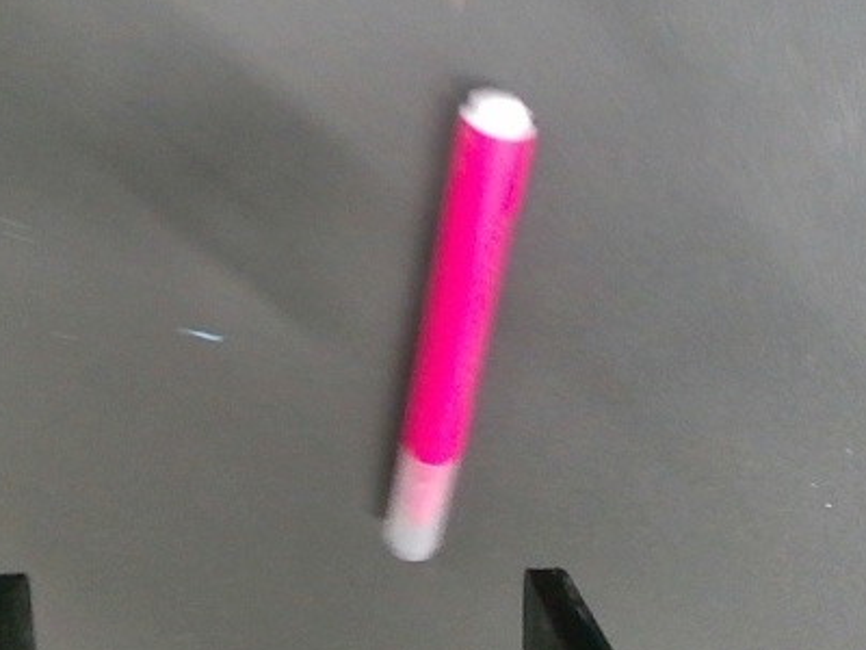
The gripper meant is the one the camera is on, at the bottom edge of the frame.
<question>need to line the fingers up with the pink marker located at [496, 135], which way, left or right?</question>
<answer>Right</answer>
